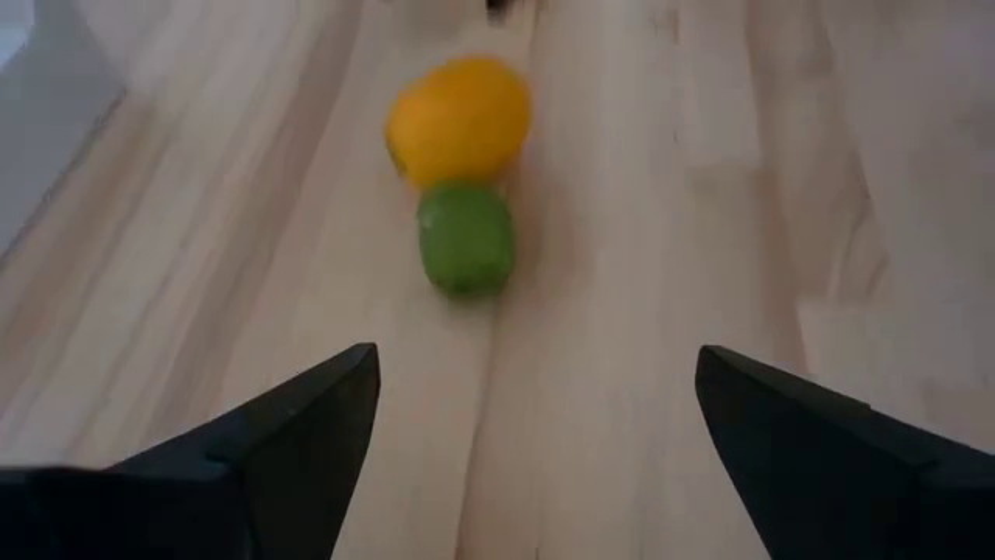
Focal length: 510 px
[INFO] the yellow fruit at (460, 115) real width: 7 cm
